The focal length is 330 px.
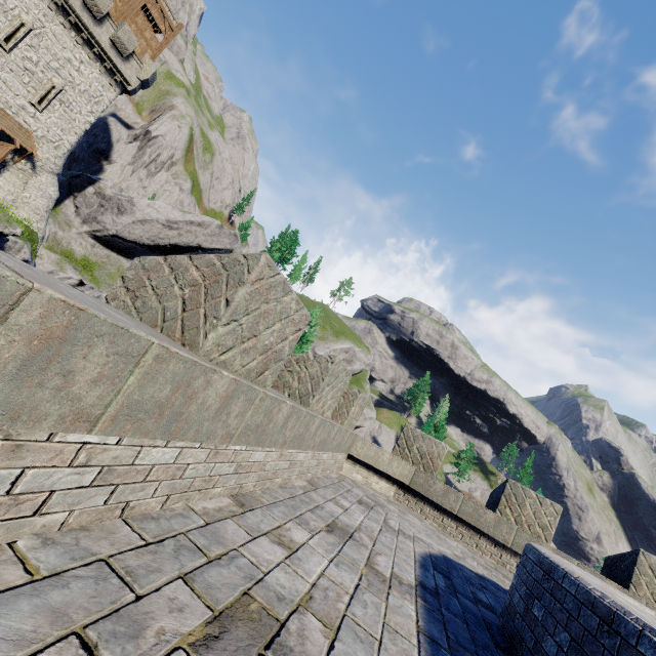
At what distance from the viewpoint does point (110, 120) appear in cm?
4969

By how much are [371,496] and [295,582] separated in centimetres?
564

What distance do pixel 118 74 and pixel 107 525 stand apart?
36.7 m

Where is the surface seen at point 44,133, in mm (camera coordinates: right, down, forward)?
(-21345, -14629, 24703)

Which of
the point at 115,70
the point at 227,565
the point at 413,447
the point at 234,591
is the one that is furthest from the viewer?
the point at 115,70

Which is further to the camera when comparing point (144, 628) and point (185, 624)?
point (185, 624)

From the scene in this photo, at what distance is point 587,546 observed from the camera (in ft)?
221

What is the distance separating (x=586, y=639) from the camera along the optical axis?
2459 mm

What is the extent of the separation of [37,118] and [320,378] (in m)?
32.6

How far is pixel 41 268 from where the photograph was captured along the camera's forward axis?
93.1ft

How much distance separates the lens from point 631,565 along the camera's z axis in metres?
7.82

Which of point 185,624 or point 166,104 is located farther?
point 166,104

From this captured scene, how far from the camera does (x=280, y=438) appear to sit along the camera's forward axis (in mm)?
3762

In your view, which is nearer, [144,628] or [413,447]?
[144,628]

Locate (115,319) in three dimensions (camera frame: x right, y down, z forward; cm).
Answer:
(-101, -4, 156)

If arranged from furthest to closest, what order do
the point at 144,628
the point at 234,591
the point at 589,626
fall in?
1. the point at 589,626
2. the point at 234,591
3. the point at 144,628

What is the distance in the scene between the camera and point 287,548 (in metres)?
2.86

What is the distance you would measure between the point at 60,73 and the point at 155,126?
3375 centimetres

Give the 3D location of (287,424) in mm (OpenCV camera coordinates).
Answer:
(-467, 1118, 3787)

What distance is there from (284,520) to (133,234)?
1560 inches

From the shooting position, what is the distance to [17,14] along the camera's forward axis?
21297 mm

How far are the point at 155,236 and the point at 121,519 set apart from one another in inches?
1589

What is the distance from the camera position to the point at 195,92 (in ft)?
227
